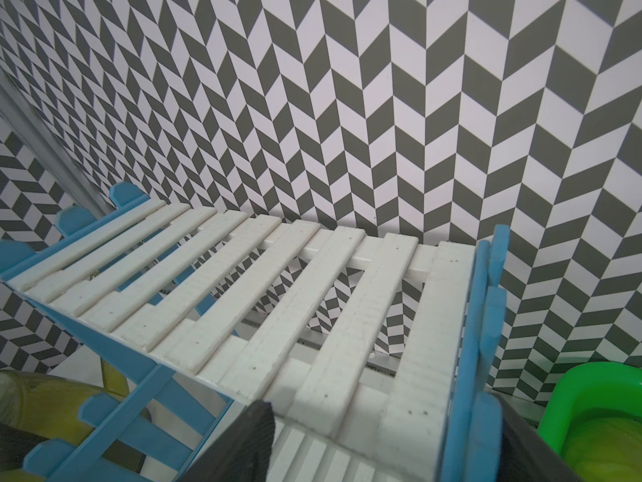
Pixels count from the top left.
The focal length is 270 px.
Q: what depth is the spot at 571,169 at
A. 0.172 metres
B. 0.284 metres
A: A. 0.172 metres
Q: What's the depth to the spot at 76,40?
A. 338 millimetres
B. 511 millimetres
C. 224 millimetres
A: A. 338 millimetres
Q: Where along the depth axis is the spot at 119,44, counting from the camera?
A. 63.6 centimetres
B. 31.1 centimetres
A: B. 31.1 centimetres
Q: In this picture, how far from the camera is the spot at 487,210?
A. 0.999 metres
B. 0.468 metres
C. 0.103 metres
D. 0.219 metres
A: D. 0.219 metres
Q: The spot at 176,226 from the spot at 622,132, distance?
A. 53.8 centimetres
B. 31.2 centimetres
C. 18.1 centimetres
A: B. 31.2 centimetres
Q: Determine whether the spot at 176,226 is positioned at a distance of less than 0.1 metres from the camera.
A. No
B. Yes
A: A. No
